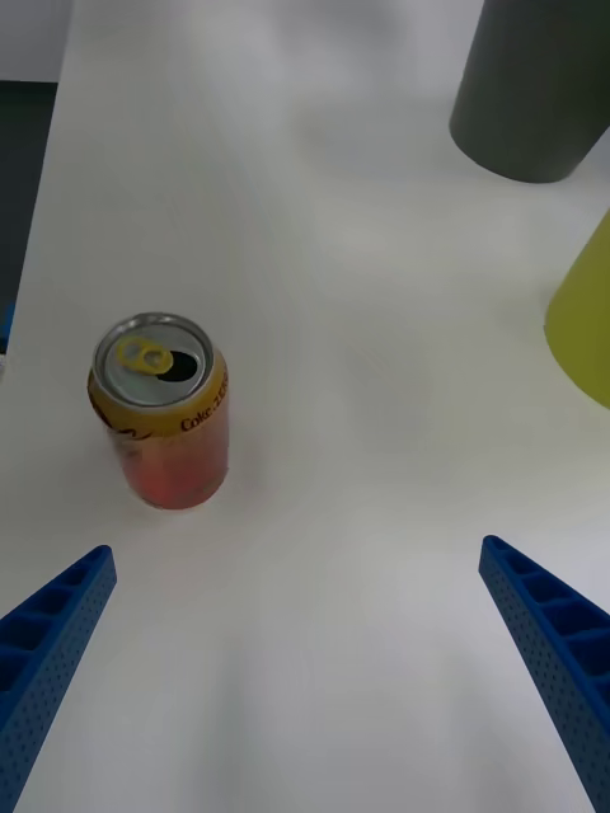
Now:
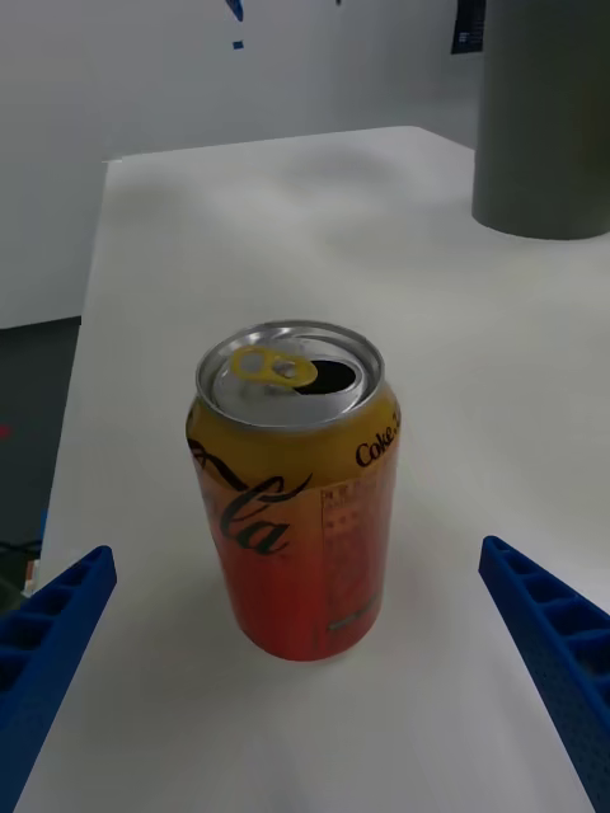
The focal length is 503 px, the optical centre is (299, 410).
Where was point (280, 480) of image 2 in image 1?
[133, 431]
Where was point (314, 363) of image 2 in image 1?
[173, 355]
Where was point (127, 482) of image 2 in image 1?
[65, 355]
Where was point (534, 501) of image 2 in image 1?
[359, 434]
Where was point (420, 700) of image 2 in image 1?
[226, 546]
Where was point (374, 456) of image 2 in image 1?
[194, 425]
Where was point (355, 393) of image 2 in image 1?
[191, 384]
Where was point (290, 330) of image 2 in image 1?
[170, 320]
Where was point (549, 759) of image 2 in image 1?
[287, 589]
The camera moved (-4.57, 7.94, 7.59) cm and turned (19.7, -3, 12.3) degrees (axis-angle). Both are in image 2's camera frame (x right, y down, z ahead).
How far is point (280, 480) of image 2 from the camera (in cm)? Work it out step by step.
In image 1: (133, 431)
Lens distortion: small
Without the rotation = (133, 431) rotated by (-19.7, 3, -12.3) degrees = (177, 647)
Shift in y = 647 − 480 = 167 px
Pixels from centre = 647 − 410 = 237 px
Depth = (focal length × move down − pixels from centre × move ahead) ÷ shift = (503 × 7.94 − 237 × 7.59) ÷ 167 = (3993.82 − 1798.83) ÷ 167 = 2194.99 ÷ 167 = 13.1 cm
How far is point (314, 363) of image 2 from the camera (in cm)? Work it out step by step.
In image 1: (173, 355)
Lens distortion: small
Without the rotation = (173, 355) rotated by (-19.7, 3, -12.3) degrees = (207, 555)
Shift in y = 555 − 363 = 192 px
Pixels from centre = 555 − 410 = 145 px
Depth = (focal length × move down − pixels from centre × move ahead) ÷ shift = (503 × 7.94 − 145 × 7.59) ÷ 192 = (3993.82 − 1100.55) ÷ 192 = 2893.27 ÷ 192 = 15.1 cm
